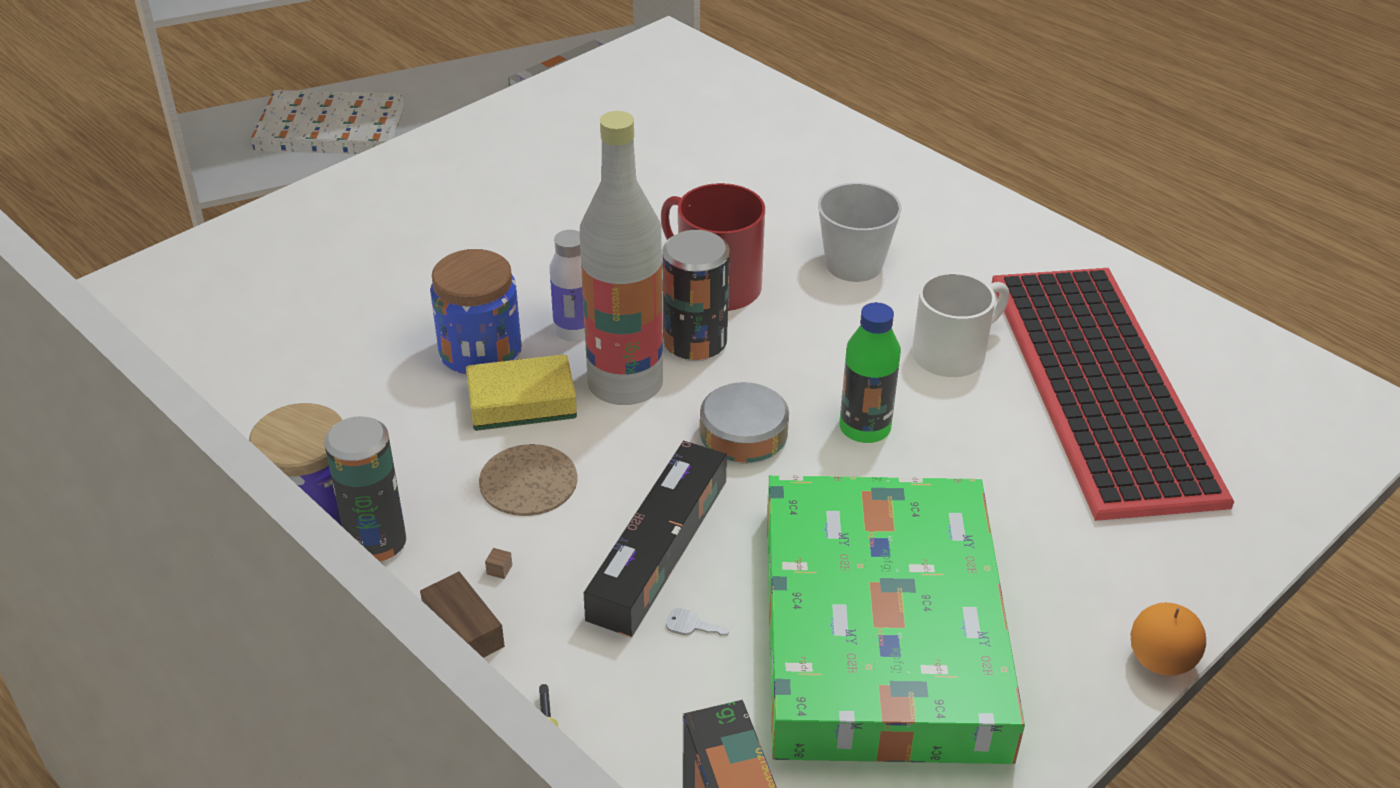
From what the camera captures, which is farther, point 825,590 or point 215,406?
point 215,406

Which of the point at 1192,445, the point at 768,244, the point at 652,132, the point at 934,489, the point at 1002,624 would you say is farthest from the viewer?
the point at 652,132

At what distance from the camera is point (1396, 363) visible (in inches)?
103.02

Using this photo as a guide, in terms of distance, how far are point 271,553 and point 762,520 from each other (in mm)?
698

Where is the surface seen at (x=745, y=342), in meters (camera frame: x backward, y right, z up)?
(-1.571, 0.047, 0.053)

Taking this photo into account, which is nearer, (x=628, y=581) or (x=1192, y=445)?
(x=628, y=581)

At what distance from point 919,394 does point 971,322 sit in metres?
0.089

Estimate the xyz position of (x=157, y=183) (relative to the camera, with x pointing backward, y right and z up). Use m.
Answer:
(-3.000, -1.072, 0.416)

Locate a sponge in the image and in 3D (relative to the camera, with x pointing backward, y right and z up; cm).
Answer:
(521, 392), at (-146.4, -17.2, 0.1)

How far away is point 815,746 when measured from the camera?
117.4 cm

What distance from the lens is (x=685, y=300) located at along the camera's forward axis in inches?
58.77

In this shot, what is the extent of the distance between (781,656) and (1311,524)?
1.749 feet

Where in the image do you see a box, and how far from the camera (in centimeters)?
[655, 539], 131.0 centimeters

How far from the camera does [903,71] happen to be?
3.353 m

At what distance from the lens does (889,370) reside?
4.603 feet

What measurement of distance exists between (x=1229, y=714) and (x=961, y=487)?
937 millimetres

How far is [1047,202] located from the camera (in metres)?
2.975

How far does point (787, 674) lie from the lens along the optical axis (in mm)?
1186

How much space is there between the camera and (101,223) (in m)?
2.897
